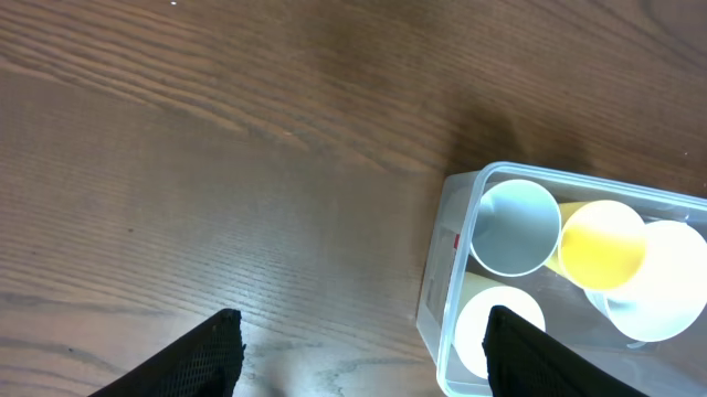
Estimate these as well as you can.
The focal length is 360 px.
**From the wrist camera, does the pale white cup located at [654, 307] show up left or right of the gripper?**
Right

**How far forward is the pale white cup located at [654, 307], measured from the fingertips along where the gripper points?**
About 0.208 meters

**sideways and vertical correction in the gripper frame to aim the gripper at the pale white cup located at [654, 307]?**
Right 0.306 meters, down 0.188 meters

